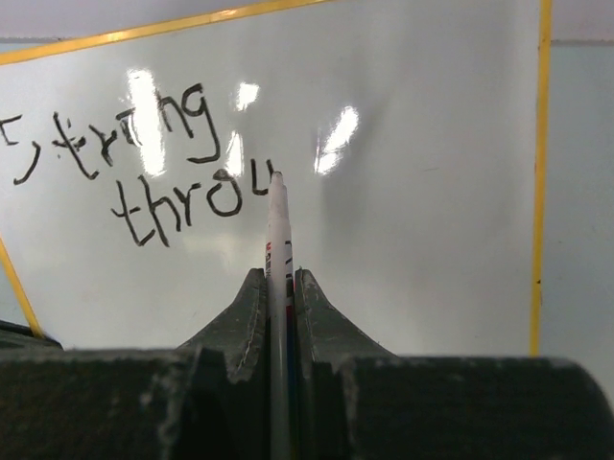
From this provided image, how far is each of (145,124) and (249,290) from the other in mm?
168

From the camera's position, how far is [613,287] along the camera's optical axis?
1.173ft

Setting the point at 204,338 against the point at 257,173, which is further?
the point at 257,173

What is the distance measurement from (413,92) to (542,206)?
0.108 meters

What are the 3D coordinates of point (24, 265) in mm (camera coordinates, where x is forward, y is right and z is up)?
(263, -189, -24)

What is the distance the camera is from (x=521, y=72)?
0.238 meters

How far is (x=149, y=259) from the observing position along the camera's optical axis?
267mm

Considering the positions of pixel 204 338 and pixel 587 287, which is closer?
pixel 204 338

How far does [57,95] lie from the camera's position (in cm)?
23.2

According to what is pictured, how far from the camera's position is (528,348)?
0.947 feet

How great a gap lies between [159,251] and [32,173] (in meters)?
0.091

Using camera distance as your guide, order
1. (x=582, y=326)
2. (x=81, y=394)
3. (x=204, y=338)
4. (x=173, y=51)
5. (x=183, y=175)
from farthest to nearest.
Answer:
(x=582, y=326) > (x=183, y=175) > (x=173, y=51) > (x=204, y=338) > (x=81, y=394)

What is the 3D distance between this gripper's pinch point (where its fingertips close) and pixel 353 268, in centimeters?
12.8

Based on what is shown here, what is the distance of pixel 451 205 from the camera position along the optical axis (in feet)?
0.849

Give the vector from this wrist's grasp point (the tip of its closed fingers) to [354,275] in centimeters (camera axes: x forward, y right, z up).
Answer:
(12.3, 3.9, -1.2)

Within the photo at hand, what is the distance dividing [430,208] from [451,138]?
0.043m

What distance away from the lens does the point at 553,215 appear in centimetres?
39.5

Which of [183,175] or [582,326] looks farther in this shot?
[582,326]

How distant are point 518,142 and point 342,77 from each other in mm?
111

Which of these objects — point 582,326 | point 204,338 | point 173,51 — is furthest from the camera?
point 582,326

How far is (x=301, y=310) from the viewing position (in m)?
0.102

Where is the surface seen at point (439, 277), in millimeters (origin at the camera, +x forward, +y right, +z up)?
(273, 86, -31)

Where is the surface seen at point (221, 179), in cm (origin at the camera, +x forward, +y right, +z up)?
(25.2, -5.3, 3.1)

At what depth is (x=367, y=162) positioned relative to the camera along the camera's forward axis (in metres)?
0.250

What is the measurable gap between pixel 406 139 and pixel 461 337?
0.465 ft

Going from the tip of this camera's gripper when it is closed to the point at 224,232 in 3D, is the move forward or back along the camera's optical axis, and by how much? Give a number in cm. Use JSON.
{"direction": "forward", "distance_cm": 11.3}

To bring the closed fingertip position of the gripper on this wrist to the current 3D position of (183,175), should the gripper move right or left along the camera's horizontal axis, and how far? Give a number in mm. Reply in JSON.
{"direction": "left", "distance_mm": 68}
